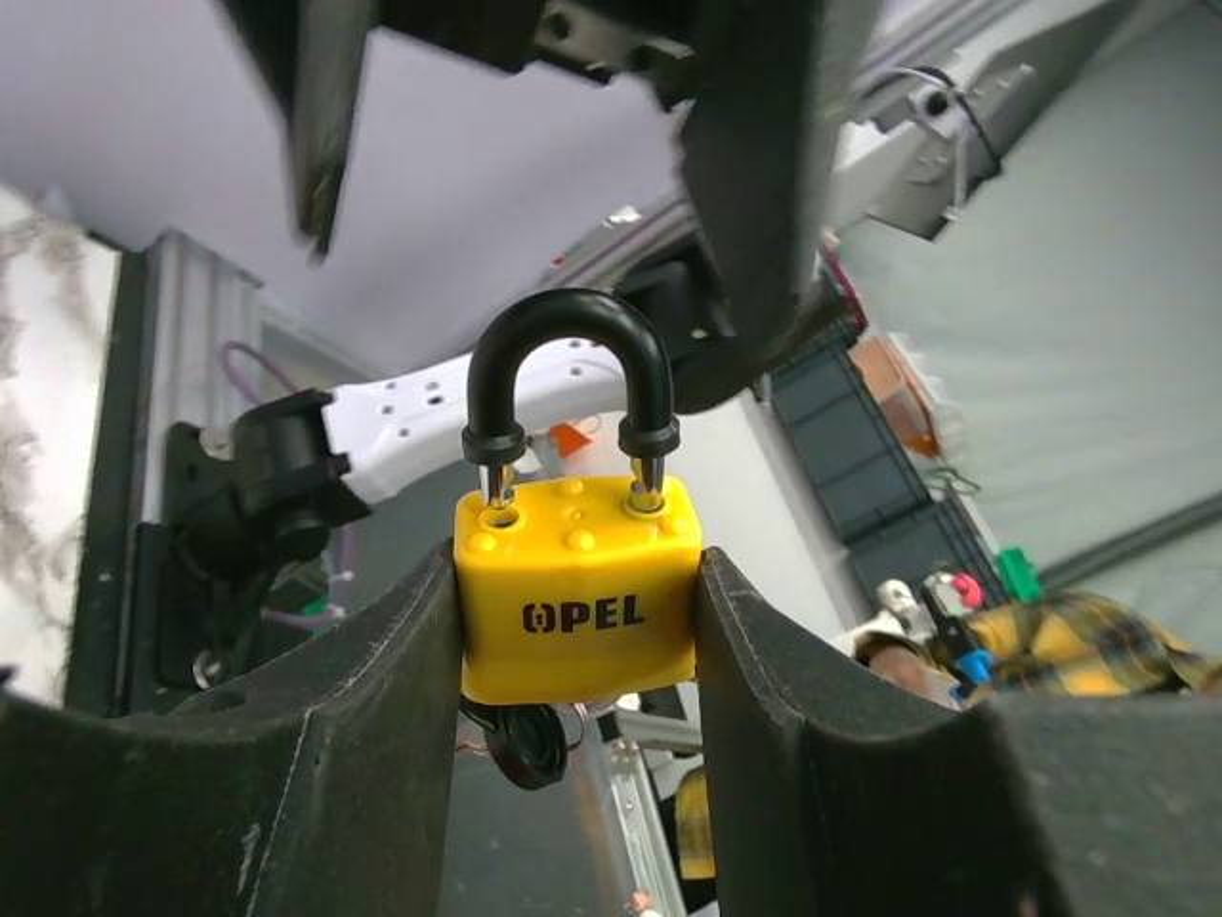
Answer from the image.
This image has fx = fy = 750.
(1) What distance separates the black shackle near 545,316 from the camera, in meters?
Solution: 0.112 meters
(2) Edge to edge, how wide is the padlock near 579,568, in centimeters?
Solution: 4.1 centimeters
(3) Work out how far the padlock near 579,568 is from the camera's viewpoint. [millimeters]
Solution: 125 millimeters
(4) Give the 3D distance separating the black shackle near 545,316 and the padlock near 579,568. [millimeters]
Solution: 42 millimeters
